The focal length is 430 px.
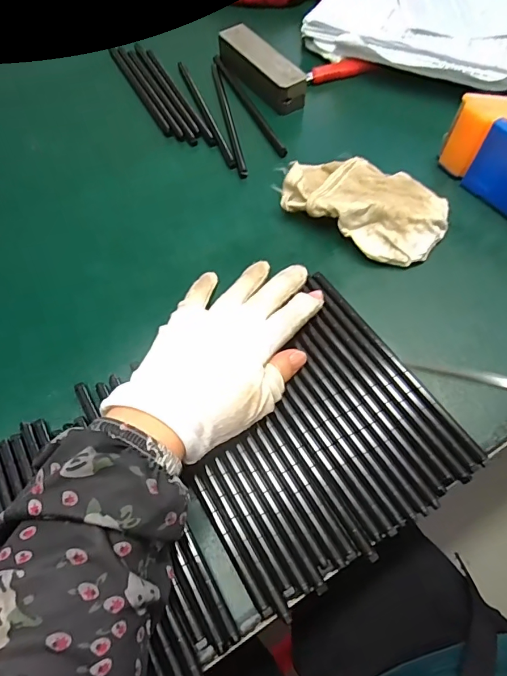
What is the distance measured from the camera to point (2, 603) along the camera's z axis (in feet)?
0.549

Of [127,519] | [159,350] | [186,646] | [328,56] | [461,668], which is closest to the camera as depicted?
[127,519]

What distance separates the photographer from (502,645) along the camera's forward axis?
0.351m

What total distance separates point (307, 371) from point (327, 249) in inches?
4.47

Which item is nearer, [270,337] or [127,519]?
[127,519]

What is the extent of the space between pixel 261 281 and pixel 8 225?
0.762 ft

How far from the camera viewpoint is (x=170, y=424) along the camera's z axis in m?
0.232

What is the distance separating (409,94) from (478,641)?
505mm

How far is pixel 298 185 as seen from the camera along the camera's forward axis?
0.350 metres

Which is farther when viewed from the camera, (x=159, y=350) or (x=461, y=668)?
(x=461, y=668)

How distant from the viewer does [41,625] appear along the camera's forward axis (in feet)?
0.537

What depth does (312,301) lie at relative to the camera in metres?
0.304

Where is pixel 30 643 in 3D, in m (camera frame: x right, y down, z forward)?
(-0.082, 0.113, 0.159)

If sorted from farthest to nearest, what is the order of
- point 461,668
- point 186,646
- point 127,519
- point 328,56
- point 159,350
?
point 328,56 → point 461,668 → point 159,350 → point 186,646 → point 127,519

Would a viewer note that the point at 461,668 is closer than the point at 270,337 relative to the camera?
No

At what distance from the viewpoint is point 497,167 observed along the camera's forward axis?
0.358 metres

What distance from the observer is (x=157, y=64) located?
1.580 feet

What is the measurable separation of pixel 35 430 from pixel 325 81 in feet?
1.469

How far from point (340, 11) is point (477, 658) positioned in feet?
2.080

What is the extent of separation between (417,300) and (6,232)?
0.349 m

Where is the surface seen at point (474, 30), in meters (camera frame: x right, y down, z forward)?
(0.243, -0.337, 0.474)

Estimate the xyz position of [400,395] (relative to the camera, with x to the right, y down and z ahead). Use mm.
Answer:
(98, 38, 288)

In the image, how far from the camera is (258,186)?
1.295 feet
